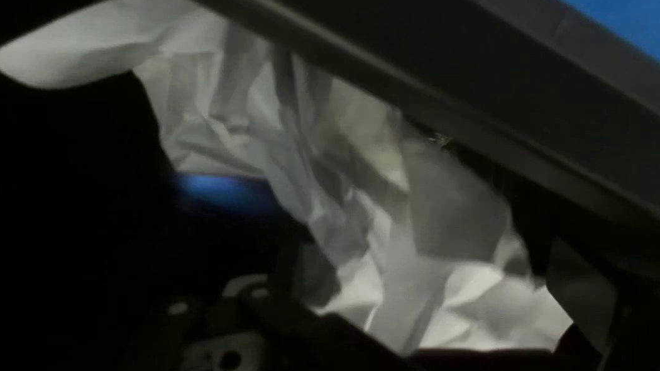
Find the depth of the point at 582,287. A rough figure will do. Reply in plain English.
It's about 137 millimeters away.

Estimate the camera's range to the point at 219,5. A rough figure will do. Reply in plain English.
76 millimeters.

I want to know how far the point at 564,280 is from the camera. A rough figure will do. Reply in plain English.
About 148 millimeters from the camera.

